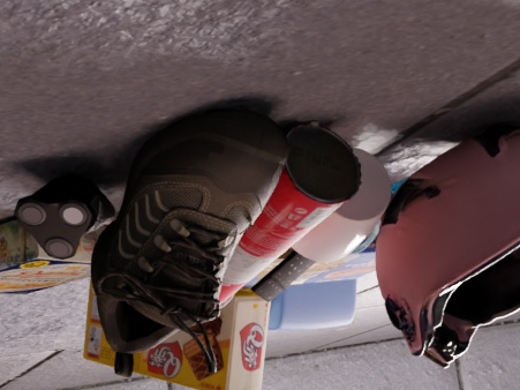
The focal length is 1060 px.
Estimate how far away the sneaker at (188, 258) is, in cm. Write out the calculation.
Opposite edges: (217, 108), (127, 376)
Real size across the line of sight ≈ 20.4 cm
Size in pixels = sqrt((217 - 127)^2 + (376 - 108)^2) = 283 px
Distance = focal length * real size / size in pixels = 1060 * 20.4 / 283 = 76.4 cm
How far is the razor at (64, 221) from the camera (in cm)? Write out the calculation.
Opposite edges: (33, 238), (97, 186)
Real size across the line of sight ≈ 6.5 cm
Size in pixels = sqrt((97 - 33)^2 + (238 - 186)^2) = 82 px
Distance = focal length * real size / size in pixels = 1060 * 6.5 / 82 = 84.0 cm
